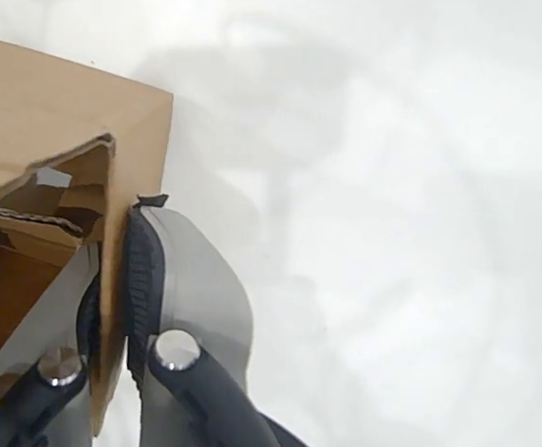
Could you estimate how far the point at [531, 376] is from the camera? 20.2 cm
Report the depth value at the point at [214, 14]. 15.1 cm
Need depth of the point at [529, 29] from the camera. 16.0 cm
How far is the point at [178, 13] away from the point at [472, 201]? 11.8 cm
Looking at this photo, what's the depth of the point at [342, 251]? 18.1 cm
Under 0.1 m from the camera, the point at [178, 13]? no
